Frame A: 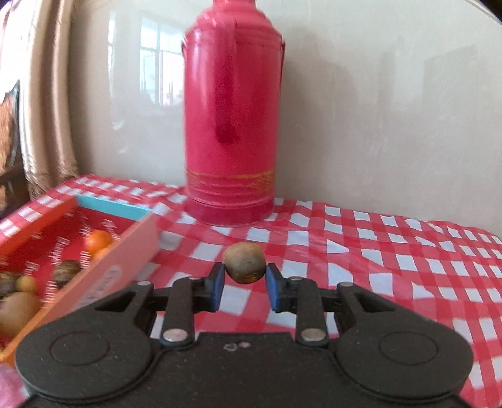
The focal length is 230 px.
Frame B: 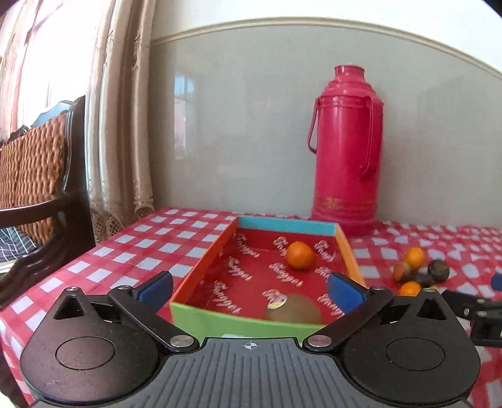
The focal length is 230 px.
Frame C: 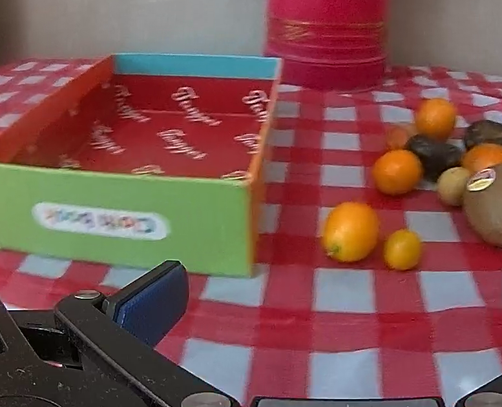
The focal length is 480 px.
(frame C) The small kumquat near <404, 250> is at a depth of twenty-five centimetres.
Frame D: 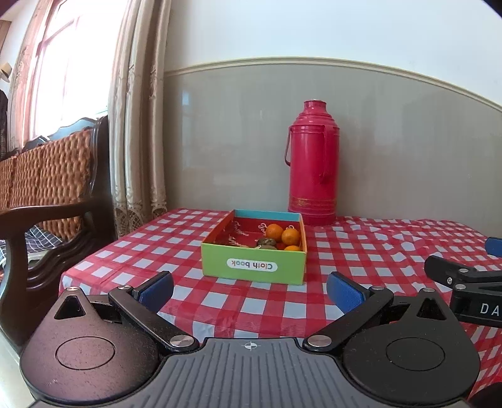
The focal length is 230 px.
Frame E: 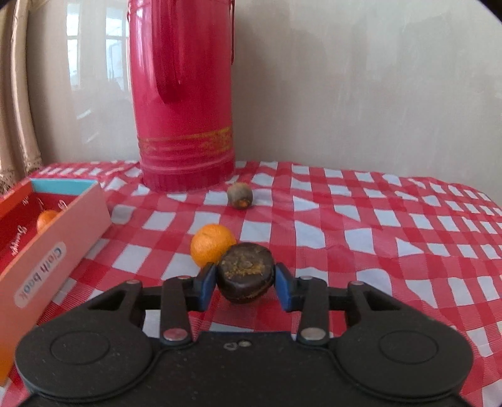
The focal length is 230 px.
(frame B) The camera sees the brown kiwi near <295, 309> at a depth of nineteen centimetres.
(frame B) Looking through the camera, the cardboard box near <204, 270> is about twenty-five centimetres away.
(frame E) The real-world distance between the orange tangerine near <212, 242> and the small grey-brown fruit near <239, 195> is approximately ten centimetres.
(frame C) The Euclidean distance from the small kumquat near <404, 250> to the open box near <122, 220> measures fifteen centimetres.
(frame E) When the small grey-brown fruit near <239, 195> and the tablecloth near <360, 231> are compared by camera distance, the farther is the small grey-brown fruit.
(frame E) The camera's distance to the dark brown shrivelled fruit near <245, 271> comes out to thirteen centimetres.
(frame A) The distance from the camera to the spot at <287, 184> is forty-five centimetres.
